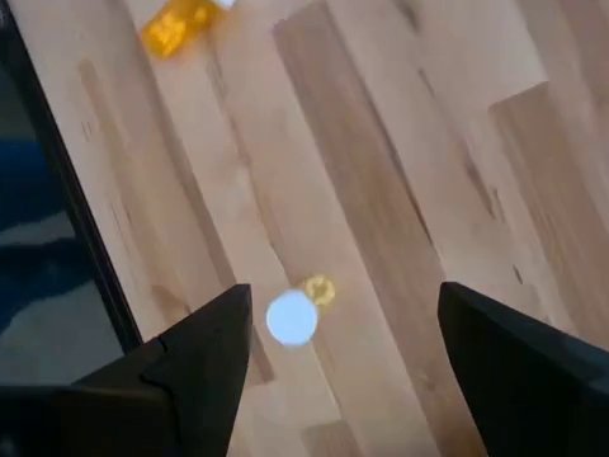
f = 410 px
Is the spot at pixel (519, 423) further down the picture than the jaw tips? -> Yes.
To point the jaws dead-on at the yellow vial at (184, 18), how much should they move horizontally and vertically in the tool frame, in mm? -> 94 mm left; 90 mm up.
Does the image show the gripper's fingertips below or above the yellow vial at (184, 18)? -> Below.
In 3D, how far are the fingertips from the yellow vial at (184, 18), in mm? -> 239 mm.
